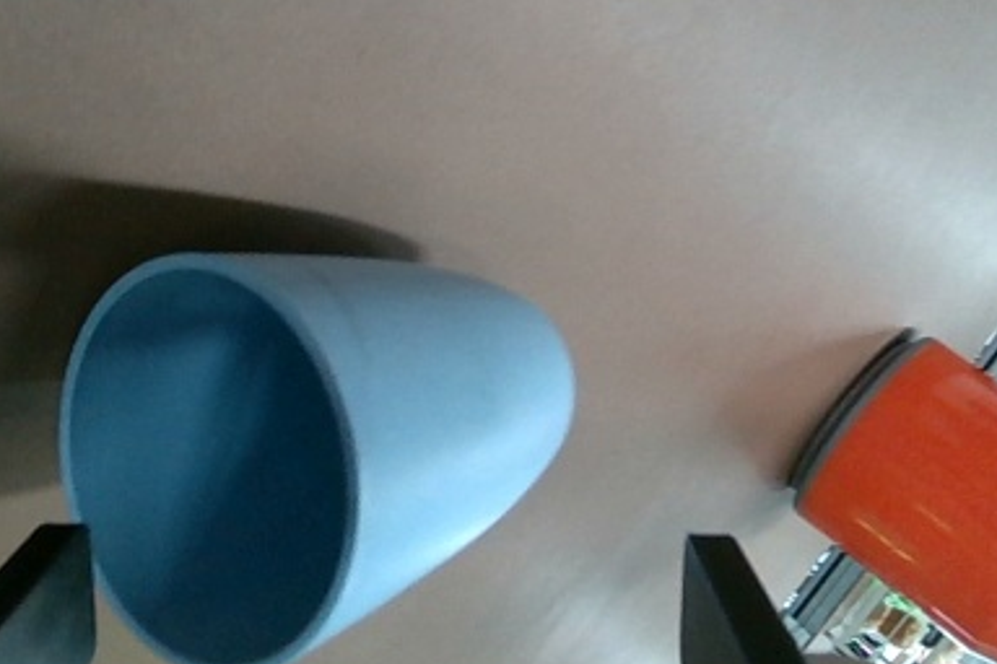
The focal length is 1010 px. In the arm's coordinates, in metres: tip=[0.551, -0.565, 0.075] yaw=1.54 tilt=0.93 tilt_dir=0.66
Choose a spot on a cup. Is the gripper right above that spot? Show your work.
Cup: at (393, 408)
Going straight down, the gripper lands at: (352, 549)
Gap right in the picture: about 0.020 m
Gap up in the picture: about 0.009 m
Picture right, in the arm's axes = (cos(yaw), sin(yaw)) = (cos(1.54), sin(1.54)) = (0.031, 1.000)
Picture up, in the arm's axes = (-sin(yaw), cos(yaw)) = (-1.000, 0.031)
Move = gap right * picture right + gap up * picture up = 0.020 * (0.031, 1.000) + 0.009 * (-1.000, 0.031) = (-0.008, 0.020) m
Target = tip + move = (0.551, -0.565) + (-0.008, 0.020) = (0.543, -0.545) m
Length of the move = sqrt((-0.008)^2 + 0.020^2) = 0.022 m
Lined up (within 0.02 m)? 0.022 >= 0.02, so no
